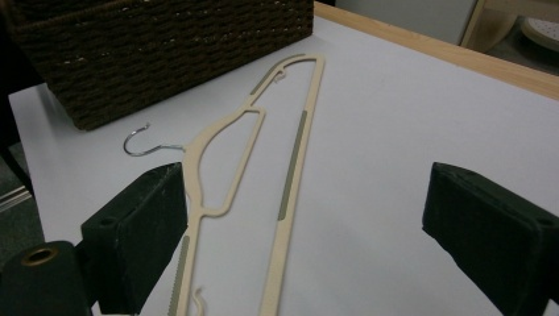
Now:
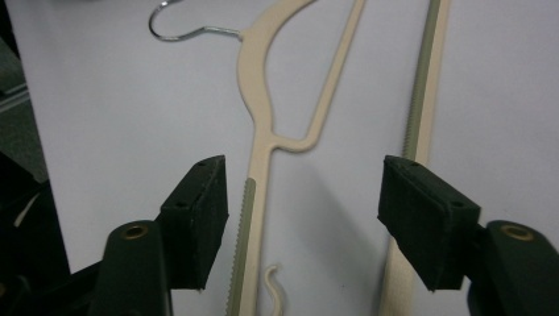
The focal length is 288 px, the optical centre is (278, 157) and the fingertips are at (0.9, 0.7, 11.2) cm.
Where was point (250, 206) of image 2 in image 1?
[185, 253]
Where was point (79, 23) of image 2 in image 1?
[74, 148]
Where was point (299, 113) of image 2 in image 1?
[219, 193]
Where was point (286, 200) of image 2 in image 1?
[209, 247]
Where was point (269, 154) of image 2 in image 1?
[199, 220]
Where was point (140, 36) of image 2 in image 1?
[116, 153]
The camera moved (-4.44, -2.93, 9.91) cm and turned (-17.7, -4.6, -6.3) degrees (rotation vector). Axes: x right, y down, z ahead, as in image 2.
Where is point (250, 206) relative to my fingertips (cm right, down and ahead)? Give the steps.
Same point in image 1: (185, 253)
Lens distortion: small
Without the rotation = (185, 253) rotated by (17.7, 4.6, 6.3) degrees = (209, 151)
Parallax in y = 151 - 206 = -55 px
Pixels from centre = 151 - 157 = -6 px
Depth = (focal length * move down - pixels from centre * move ahead) / parallax = (288 * (-2.93) - (-6) * 9.91) / (-55) = (-843.84 - (-59.46)) / (-55) = -784.38 / (-55) = 14.3 cm
Right of the camera = (x - centre x) * depth / focal length = (250 - 278) * 14.3 / 288 = -1.4 cm
Down from the camera = (y - centre y) * depth / focal length = (206 - 157) * 14.3 / 288 = 2.4 cm
Offset = (right, down, depth) - fingertips = (-1.4, 2.4, 14.3) - (0.9, 0.7, 11.2) = (-2.3, 1.7, 3.1) cm
Would closing now pinch that exact spot? no
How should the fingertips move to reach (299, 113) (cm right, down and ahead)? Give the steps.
Same point in image 1: (219, 193)
Lens distortion: small
Without the rotation = (219, 193) rotated by (17.7, 4.6, 6.3) degrees = (244, 98)
Parallax in x = 244 - 299 = -55 px
Pixels from centre = 244 - 278 = -34 px
Depth = (focal length * move right - pixels from centre * move ahead) / parallax = (288 * (-4.44) - (-34) * 9.91) / (-55) = (-1278.72 - (-336.94)) / (-55) = -941.78 / (-55) = 17.1 cm
Right of the camera = (x - centre x) * depth / focal length = (299 - 278) * 17.1 / 288 = 1.2 cm
Down from the camera = (y - centre y) * depth / focal length = (113 - 157) * 17.1 / 288 = -2.6 cm
Offset = (right, down, depth) - fingertips = (1.2, -2.6, 17.1) - (0.9, 0.7, 11.2) = (0.3, -3.3, 5.9) cm
Would closing now pinch that exact spot? no
